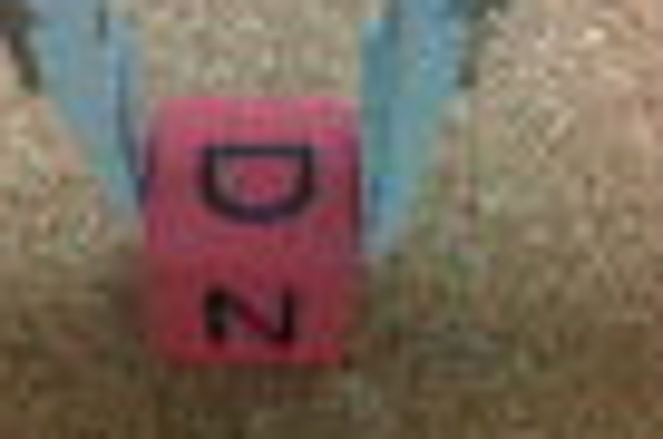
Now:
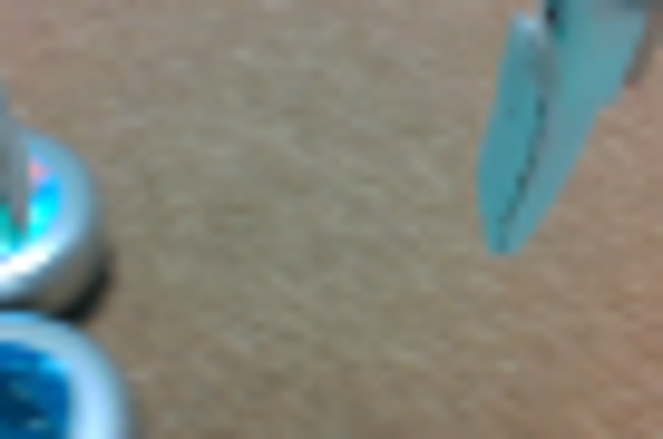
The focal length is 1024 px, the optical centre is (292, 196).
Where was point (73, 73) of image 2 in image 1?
out of view
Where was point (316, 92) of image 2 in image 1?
out of view
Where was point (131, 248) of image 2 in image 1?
out of view
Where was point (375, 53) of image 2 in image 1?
out of view
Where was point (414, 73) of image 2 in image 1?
out of view
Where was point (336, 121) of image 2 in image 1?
out of view
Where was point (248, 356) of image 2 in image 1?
out of view
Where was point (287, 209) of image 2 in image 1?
out of view
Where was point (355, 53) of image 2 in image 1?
out of view
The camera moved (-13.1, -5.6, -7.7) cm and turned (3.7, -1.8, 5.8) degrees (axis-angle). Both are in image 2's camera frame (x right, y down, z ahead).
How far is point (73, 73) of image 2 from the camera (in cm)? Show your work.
Same point in image 1: out of view, so can't triangulate
Estimated depth: about 38.7 cm
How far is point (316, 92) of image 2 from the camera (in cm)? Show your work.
Same point in image 1: out of view, so can't triangulate
Estimated depth: about 37.9 cm
